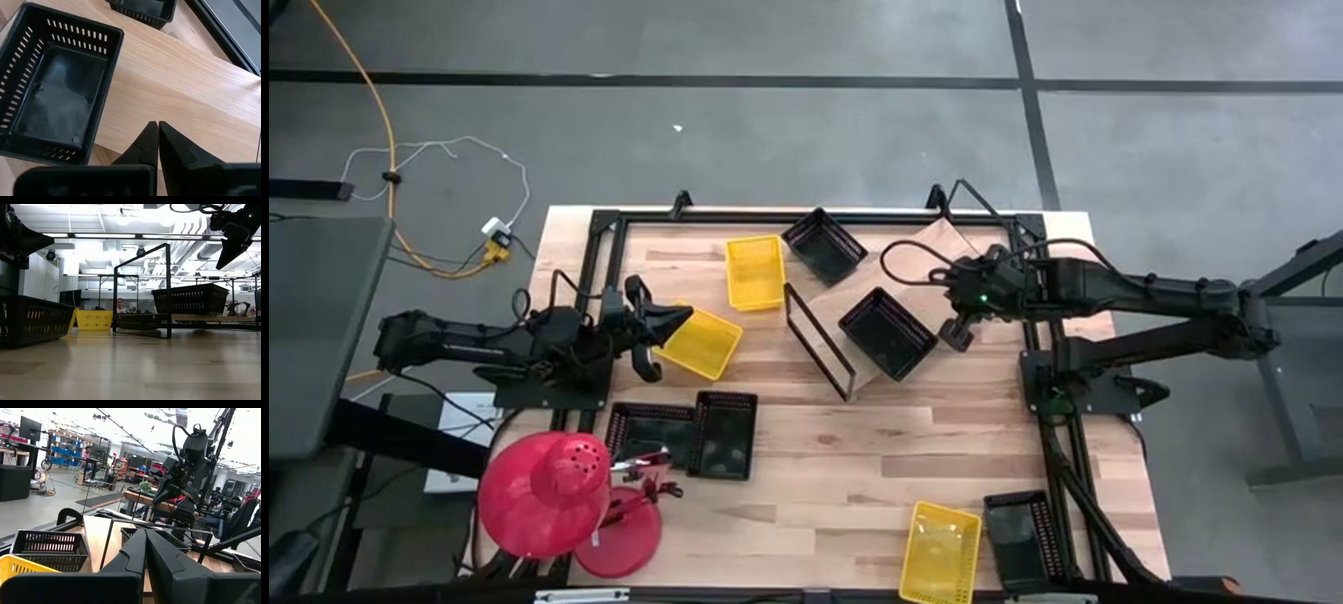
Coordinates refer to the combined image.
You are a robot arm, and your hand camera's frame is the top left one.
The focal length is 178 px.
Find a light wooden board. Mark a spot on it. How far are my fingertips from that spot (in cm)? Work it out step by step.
Where the fingertips would meet: at (159, 129), depth: about 10.9 cm
Light wooden board: at (193, 86), depth: about 27.7 cm
Forward = object depth - fingertip depth = 27.7 - 10.9 = 16.8 cm
Right of the fingertips: about 7.0 cm
Down from the fingertips: about -3.8 cm
Straight-line distance = sqrt(forward^2 + right^2 + down^2) = sqrt(16.8^2 + 7.0^2 + (-3.8)^2) = 18.6 cm
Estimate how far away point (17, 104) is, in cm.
22.0
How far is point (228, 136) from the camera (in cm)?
26.8
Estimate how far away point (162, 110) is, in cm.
25.7
